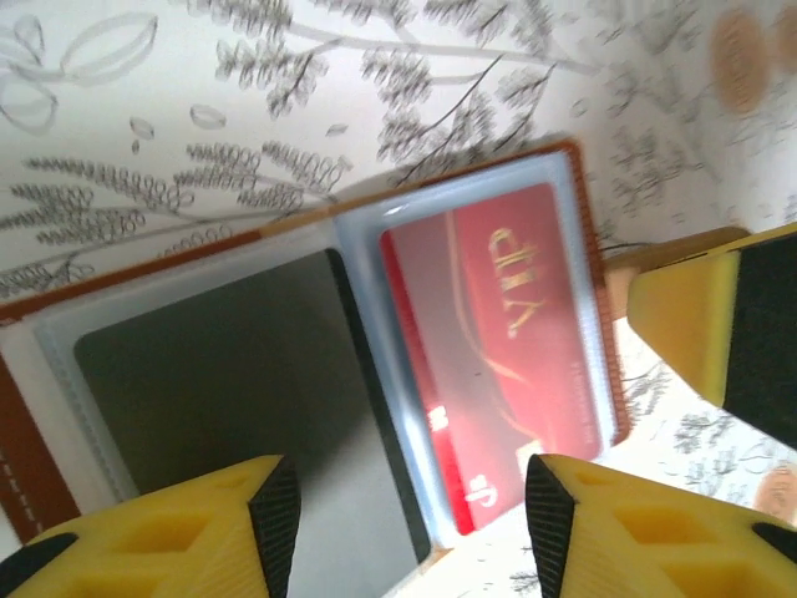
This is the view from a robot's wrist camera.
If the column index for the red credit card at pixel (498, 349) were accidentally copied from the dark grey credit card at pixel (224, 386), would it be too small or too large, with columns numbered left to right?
Too small
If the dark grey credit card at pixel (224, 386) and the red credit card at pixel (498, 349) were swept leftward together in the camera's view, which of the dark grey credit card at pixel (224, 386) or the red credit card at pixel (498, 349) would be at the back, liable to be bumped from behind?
The red credit card
